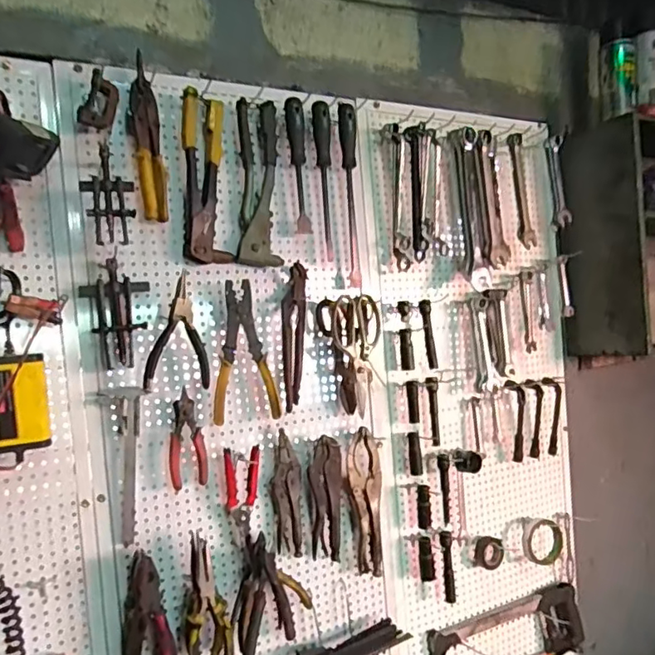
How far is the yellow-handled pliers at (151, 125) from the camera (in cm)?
81.4
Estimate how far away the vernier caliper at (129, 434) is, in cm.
82.4
